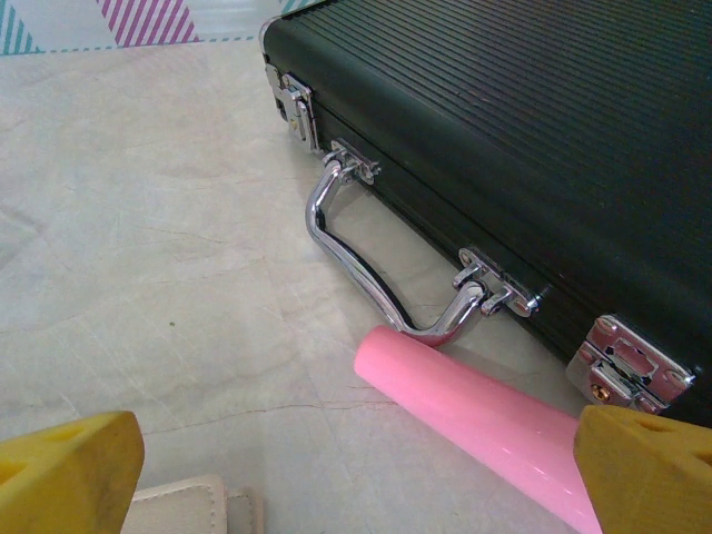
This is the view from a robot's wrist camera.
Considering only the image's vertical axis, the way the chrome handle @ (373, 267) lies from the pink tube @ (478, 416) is up.
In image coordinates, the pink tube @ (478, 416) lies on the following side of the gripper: right.
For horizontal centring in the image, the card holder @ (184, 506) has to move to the right.
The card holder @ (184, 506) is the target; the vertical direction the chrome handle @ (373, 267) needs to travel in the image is down.
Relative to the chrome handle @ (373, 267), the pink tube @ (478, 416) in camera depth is closer.
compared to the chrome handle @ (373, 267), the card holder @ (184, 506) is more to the left in this shot.
